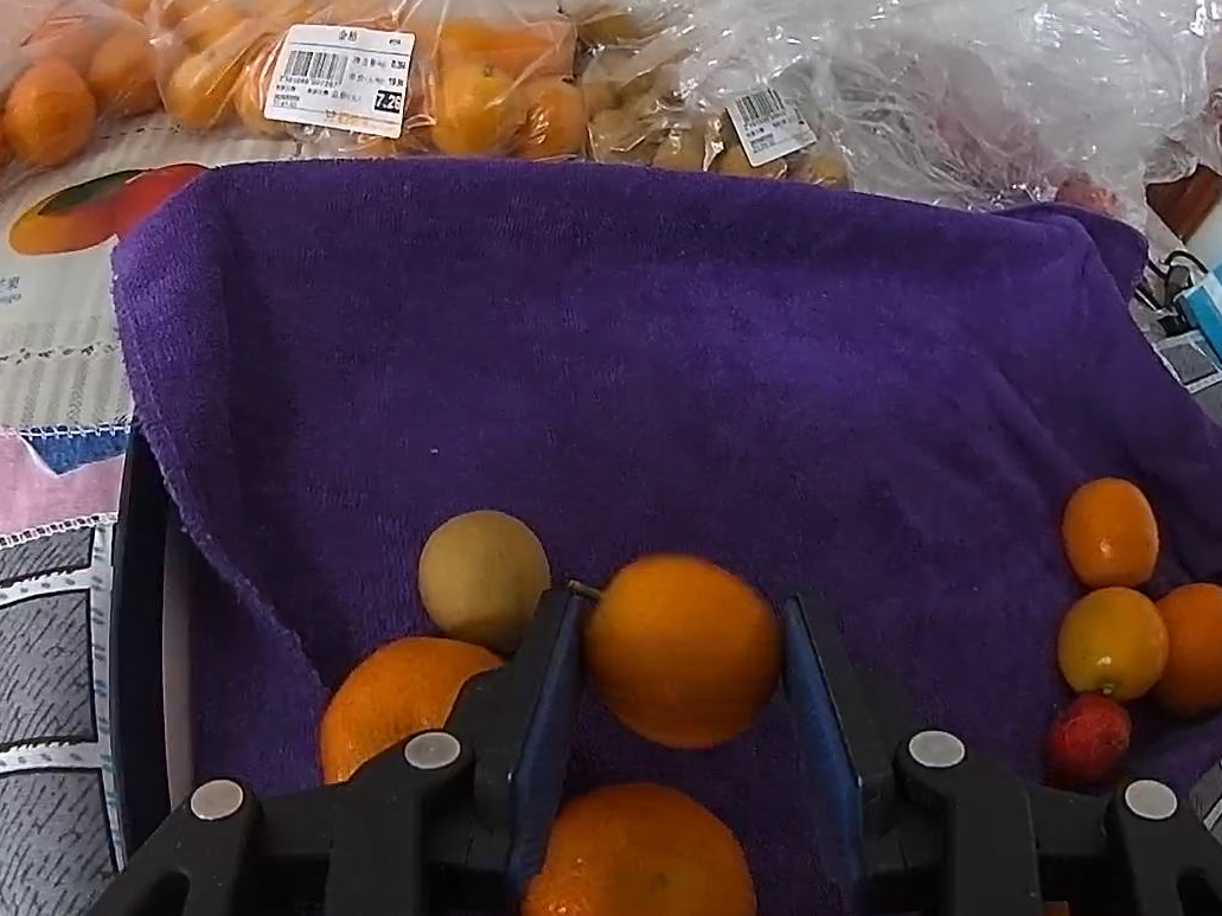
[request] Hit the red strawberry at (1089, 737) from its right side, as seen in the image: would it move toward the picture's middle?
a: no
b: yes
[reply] b
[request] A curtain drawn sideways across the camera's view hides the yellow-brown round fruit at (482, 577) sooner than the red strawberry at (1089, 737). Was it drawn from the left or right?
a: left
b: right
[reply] a
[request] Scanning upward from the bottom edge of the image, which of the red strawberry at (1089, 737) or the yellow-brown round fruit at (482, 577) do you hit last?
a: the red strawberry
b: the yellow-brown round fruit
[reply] b
